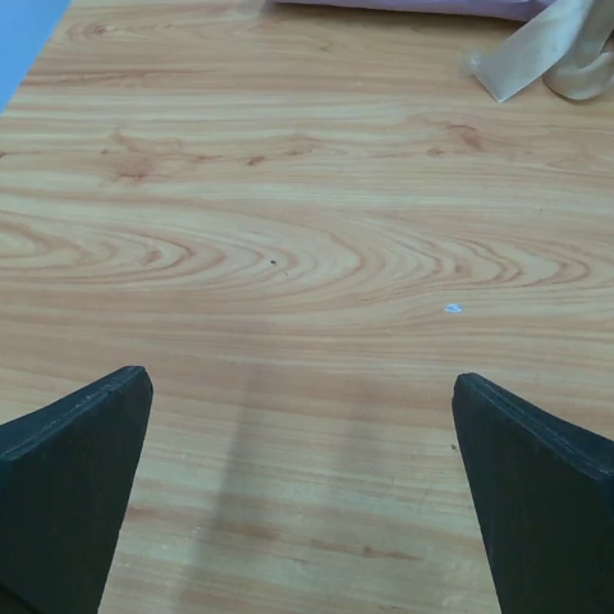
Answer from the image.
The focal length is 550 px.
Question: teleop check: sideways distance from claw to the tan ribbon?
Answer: 137 millimetres right

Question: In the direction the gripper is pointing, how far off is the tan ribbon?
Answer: Approximately 224 millimetres

